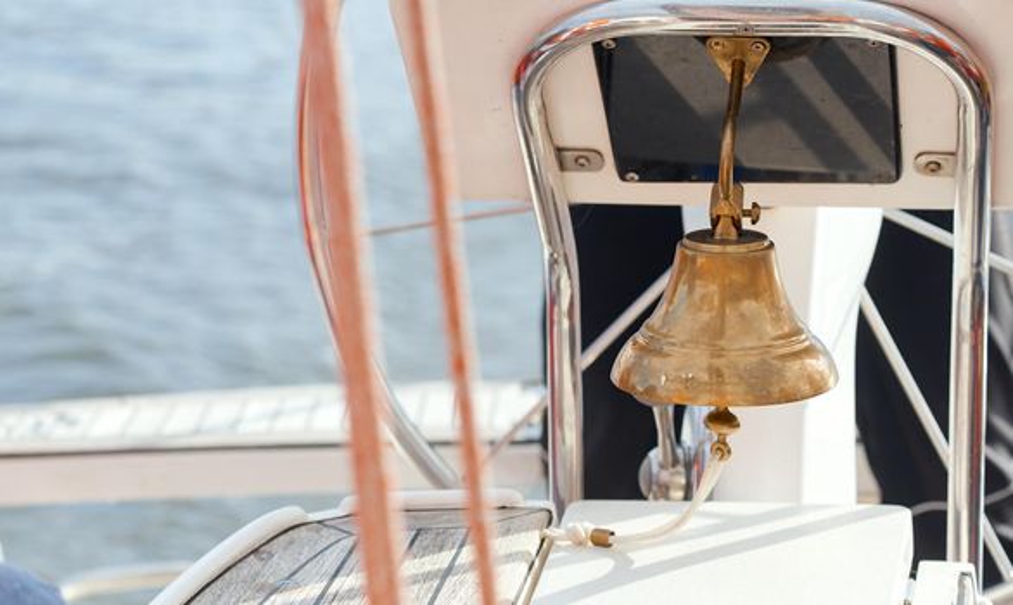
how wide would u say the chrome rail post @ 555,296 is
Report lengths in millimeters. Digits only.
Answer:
27
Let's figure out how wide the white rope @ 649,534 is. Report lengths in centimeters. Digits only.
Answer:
0.8
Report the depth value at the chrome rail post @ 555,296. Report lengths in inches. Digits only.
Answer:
84.6
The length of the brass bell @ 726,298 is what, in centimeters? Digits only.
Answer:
24.8
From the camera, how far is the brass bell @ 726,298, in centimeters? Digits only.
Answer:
188.8
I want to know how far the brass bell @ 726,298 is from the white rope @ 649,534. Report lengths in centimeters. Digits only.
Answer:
23.4
